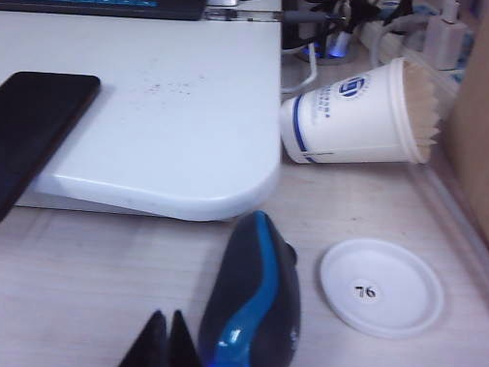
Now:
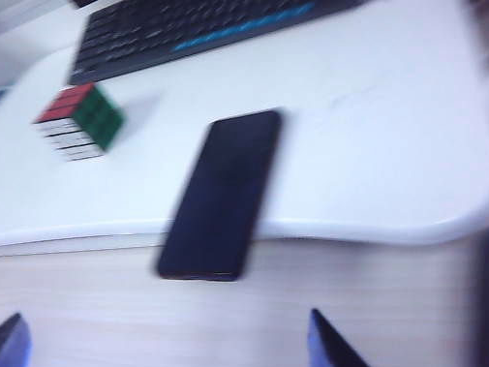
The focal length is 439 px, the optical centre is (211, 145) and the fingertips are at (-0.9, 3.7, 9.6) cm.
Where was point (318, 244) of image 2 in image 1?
[98, 219]
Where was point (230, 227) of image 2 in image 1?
[4, 171]
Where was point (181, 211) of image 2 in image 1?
out of view
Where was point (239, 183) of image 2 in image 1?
[30, 132]
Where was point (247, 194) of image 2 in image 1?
[36, 143]
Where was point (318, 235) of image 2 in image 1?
[98, 200]
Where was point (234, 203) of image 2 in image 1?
[18, 149]
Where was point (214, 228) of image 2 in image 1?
out of view
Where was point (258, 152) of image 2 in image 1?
[62, 108]
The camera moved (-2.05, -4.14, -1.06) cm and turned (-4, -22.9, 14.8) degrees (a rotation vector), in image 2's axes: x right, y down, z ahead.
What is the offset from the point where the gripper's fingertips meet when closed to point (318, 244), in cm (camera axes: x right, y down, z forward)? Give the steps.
Match in image 1: (98, 219)
Lens distortion: small
Without the rotation = (98, 219) rotated by (4, 22.9, -14.8) degrees = (293, 190)
Disparity in y = 190 - 244 = -54 px
Pixels from centre = 190 - 145 = 45 px
Depth = (focal length * move down - pixels from centre * move ahead) / disparity = (439 * (-4.14) - 45 * (-1.06)) / (-54) = (-1817.46 - (-47.7)) / (-54) = -1769.76 / (-54) = 32.8 cm
Right of the camera = (x - centre x) * depth / focal length = (318 - 211) * 32.8 / 439 = 8.0 cm
Down from the camera = (y - centre y) * depth / focal length = (244 - 145) * 32.8 / 439 = 7.4 cm
From the fingertips = (right, down, depth) - fingertips = (8.0, 7.4, 32.8) - (-0.9, 3.7, 9.6) = (8.9, 3.7, 23.2) cm
Would the fingertips close on that exact spot? no
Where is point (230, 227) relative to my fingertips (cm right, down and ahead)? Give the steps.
Match in image 1: (4, 171)
Lens distortion: small
Without the rotation = (4, 171) rotated by (4, 22.9, -14.8) degrees = (200, 165)
Disparity in y = 165 - 227 = -62 px
Pixels from centre = 165 - 145 = 20 px
Depth = (focal length * move down - pixels from centre * move ahead) / disparity = (439 * (-4.14) - 20 * (-1.06)) / (-62) = (-1817.46 - (-21.2)) / (-62) = -1796.26 / (-62) = 29.0 cm
Right of the camera = (x - centre x) * depth / focal length = (230 - 211) * 29.0 / 439 = 1.3 cm
Down from the camera = (y - centre y) * depth / focal length = (227 - 145) * 29.0 / 439 = 5.4 cm
From the fingertips = (right, down, depth) - fingertips = (1.3, 5.4, 29.0) - (-0.9, 3.7, 9.6) = (2.2, 1.7, 19.4) cm
Would the fingertips close on that exact spot? no
